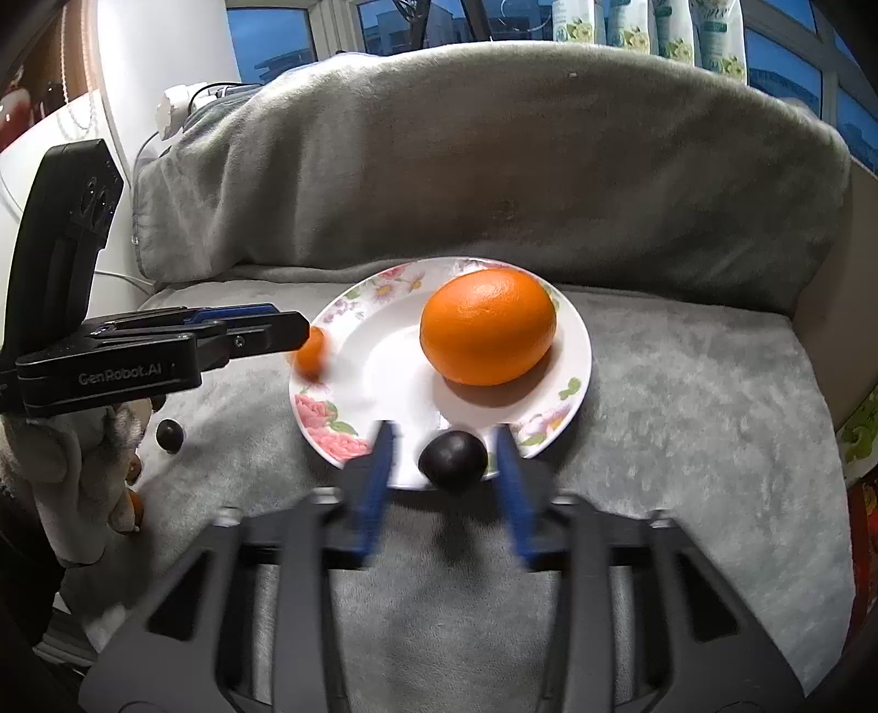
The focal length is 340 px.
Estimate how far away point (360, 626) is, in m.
0.110
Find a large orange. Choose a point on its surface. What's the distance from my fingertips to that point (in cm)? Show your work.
Where the fingertips would meet: pixel (444, 439), depth ≈ 12.9 cm
Large orange: pixel (487, 327), depth ≈ 15.9 cm
Ahead = object depth - fingertip depth = 15.9 - 12.9 = 3.0 cm
Right of the fingertips ≈ 2.1 cm
Down from the fingertips ≈ -4.6 cm
Total distance = sqrt(ahead^2 + right^2 + down^2) = sqrt(3.0^2 + 2.1^2 + (-4.6)^2) = 5.9 cm
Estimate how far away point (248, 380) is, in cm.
23.5
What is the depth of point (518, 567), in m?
0.125
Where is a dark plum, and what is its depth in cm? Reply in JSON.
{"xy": [453, 459], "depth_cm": 11.2}
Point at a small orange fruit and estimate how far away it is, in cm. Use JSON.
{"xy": [311, 354], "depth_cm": 19.0}
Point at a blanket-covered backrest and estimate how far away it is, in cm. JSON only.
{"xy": [494, 154], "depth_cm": 20.5}
